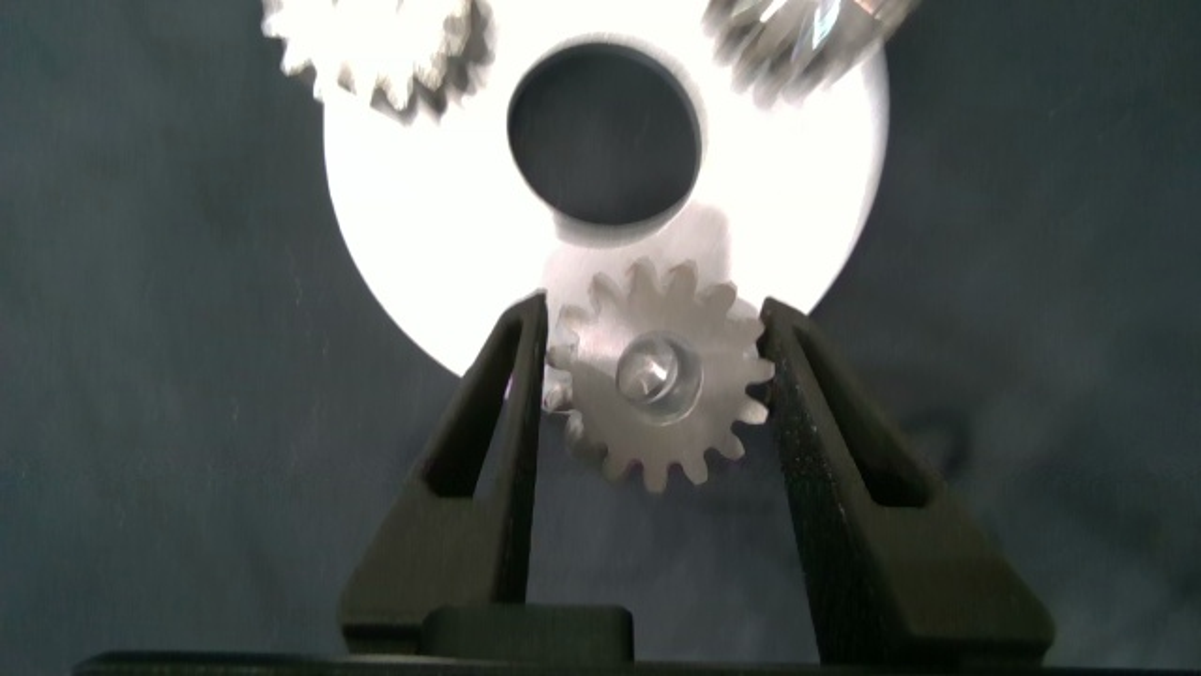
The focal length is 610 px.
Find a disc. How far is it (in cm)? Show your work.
Position in the image: (460, 243)
Endpoints: (336, 214), (886, 112)
Apparent span = √((886 − 336)² + (214 − 112)²) = 559 px
True span ≈ 14.0 cm
Depth = focal length × true span ÷ apparent span = 610 × 14.0 ÷ 559 = 15.3 cm
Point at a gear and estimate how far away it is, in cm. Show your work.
Position in the image: (661, 359)
Endpoints: (660, 286), (660, 491)
Apparent span = 491 − 286 = 205 px
True span ≈ 3.8 cm
Depth = focal length × true span ÷ apparent span = 610 × 3.8 ÷ 205 = 11.3 cm
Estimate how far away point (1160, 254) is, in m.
0.17
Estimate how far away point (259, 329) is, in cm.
15.7
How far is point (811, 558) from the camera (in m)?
0.09
